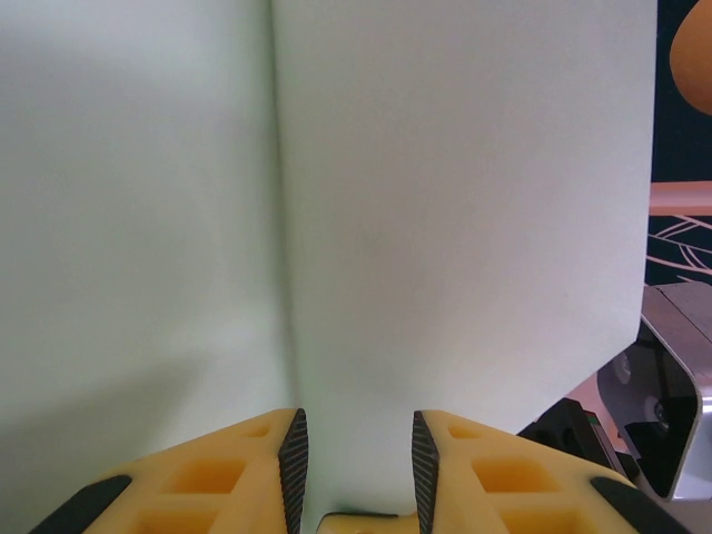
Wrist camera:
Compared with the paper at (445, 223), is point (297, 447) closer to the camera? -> Yes.
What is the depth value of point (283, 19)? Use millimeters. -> 111 millimeters.
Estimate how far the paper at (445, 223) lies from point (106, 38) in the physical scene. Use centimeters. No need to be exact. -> 8 centimeters.
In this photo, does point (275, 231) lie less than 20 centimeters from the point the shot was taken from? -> Yes.
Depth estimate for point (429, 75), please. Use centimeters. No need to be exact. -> 11 centimeters.
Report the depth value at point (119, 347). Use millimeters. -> 83 millimeters.
